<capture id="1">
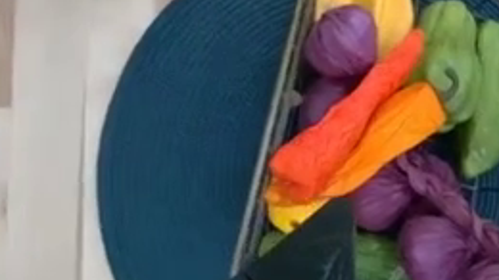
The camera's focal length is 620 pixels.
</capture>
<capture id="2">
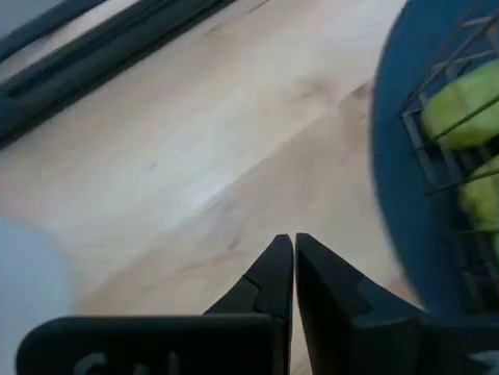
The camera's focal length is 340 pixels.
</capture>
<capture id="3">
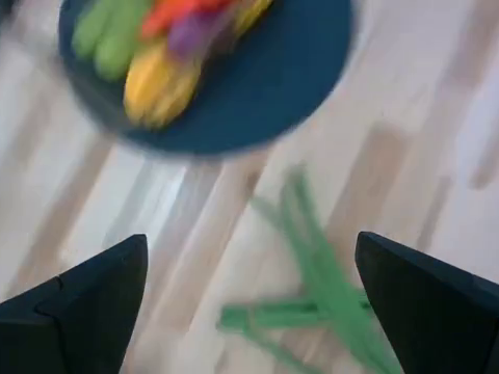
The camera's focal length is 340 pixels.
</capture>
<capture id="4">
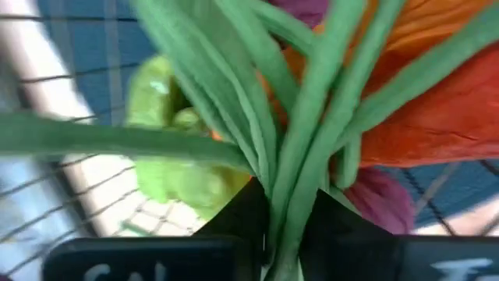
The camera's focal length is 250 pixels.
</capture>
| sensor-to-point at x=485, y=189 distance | 6.6 in |
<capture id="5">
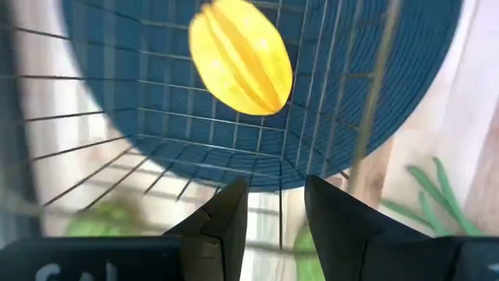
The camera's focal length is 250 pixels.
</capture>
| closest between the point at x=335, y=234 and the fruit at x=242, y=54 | the point at x=335, y=234 |
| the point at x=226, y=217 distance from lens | 2.7 in |
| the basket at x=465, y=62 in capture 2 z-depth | 8.6 in |
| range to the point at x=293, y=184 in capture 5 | 11.0 in |
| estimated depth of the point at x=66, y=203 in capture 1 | 17.1 in |
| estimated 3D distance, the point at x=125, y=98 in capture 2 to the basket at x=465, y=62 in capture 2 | 8.7 in |
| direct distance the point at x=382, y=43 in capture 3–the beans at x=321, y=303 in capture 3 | 12.2 in |
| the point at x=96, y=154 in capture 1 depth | 17.3 in |
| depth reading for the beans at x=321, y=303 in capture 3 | 13.7 in |
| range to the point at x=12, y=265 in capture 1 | 16.7 in |
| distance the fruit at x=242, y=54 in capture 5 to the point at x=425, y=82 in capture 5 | 7.2 in |
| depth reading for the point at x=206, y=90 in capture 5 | 10.3 in |
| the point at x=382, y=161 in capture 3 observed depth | 15.4 in |
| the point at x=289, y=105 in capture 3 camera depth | 15.9 in |
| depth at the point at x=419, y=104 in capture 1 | 15.0 in |
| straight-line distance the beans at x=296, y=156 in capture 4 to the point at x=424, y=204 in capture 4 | 6.3 in |
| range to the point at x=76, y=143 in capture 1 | 17.3 in |
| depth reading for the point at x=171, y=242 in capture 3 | 14.9 in |
